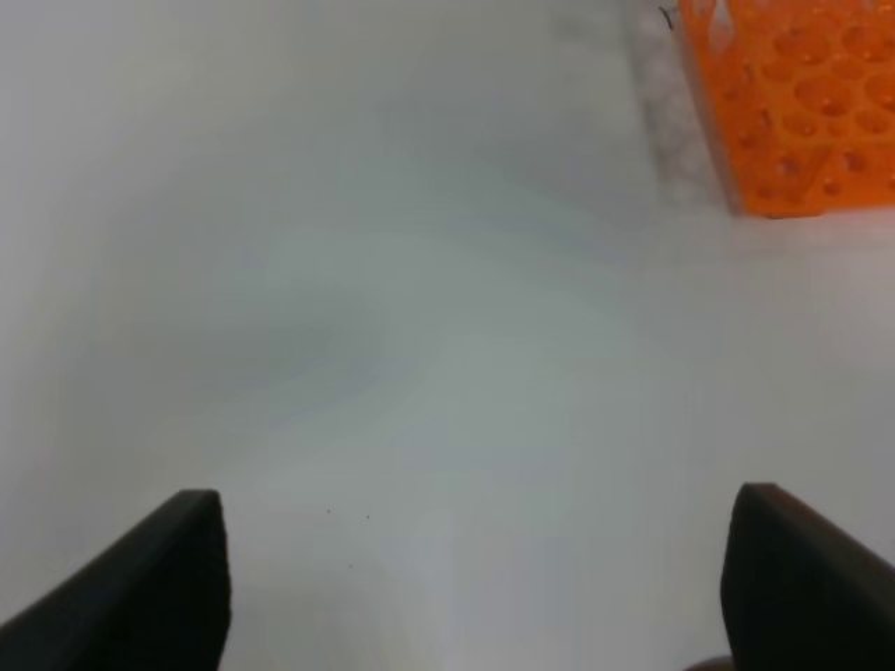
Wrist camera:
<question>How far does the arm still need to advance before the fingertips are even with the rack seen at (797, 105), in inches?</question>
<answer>12.8 inches.</answer>
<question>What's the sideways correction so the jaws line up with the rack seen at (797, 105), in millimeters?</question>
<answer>164 millimeters to the right.</answer>
